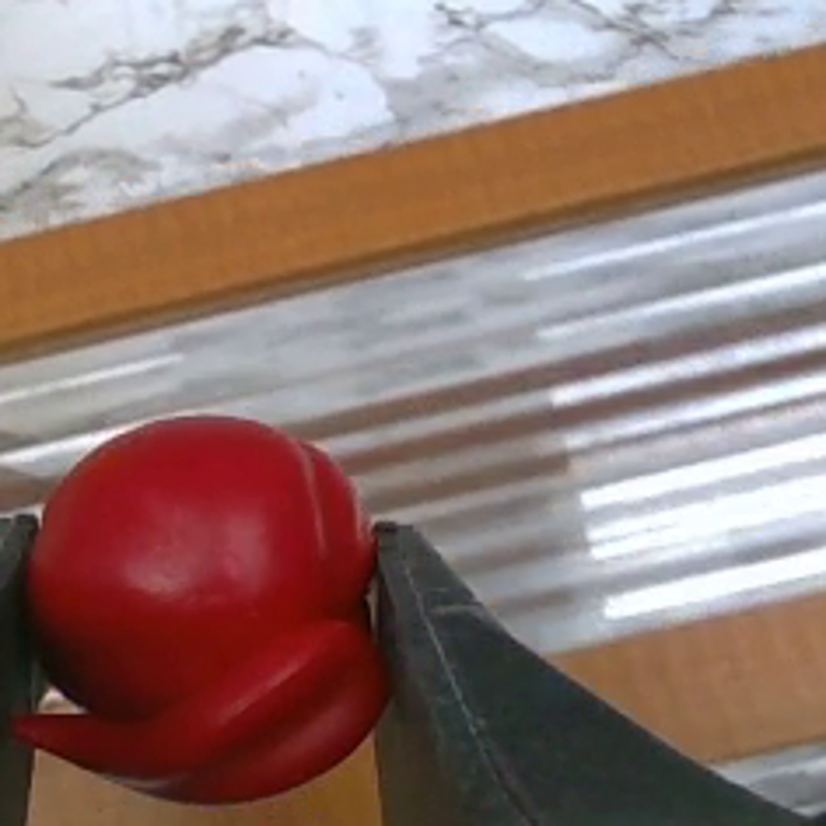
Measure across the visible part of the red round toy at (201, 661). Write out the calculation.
Real size ≈ 3.5 cm
Endpoints: (201, 418), (201, 803)
Size in pixels = 803 - 418 = 385 px
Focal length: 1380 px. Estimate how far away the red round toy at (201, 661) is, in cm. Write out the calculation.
Distance from the camera = focal length × real size / size in pixels = 1380 × 3.5 / 385 = 12.5 cm
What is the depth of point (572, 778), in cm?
8.0
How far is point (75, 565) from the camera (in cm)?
12.4
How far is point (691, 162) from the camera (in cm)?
21.6
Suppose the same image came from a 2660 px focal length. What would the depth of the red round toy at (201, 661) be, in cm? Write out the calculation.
Distance from the camera = focal length × real size / size in pixels = 2660 × 3.5 / 385 = 24.2 cm
